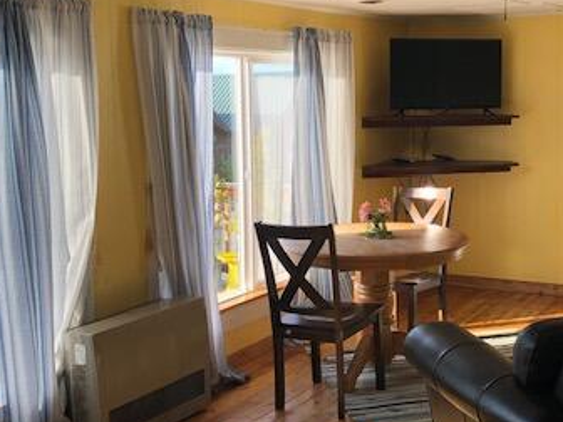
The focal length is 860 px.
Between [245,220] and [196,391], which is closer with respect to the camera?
[196,391]

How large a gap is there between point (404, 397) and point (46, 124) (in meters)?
2.30

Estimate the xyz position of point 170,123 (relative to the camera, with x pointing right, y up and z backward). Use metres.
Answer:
(-0.57, 0.46, -4.48)

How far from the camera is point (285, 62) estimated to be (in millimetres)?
5688

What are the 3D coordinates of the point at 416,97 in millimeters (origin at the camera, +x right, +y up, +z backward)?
(1033, 866, -6465)

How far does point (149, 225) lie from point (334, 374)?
1397 mm

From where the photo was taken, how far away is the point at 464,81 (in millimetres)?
6433

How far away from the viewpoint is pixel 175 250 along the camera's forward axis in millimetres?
4558

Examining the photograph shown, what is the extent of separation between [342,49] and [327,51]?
0.18 metres

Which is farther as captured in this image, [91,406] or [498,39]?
[498,39]

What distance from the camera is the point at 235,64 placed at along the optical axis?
542 cm

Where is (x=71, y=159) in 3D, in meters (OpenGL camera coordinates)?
(-0.96, 0.24, -4.00)

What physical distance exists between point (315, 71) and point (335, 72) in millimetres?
343

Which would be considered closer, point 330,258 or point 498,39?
point 330,258

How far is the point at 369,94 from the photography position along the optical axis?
21.9 ft

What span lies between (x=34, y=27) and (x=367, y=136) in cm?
339

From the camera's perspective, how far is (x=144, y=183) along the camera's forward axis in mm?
4560

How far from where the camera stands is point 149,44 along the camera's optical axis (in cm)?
440

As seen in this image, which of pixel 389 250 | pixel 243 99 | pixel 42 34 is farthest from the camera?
pixel 243 99

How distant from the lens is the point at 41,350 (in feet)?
12.6

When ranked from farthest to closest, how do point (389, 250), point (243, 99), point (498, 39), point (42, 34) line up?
point (498, 39) → point (243, 99) → point (389, 250) → point (42, 34)

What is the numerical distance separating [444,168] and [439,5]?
1.30m

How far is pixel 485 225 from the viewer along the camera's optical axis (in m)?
6.94
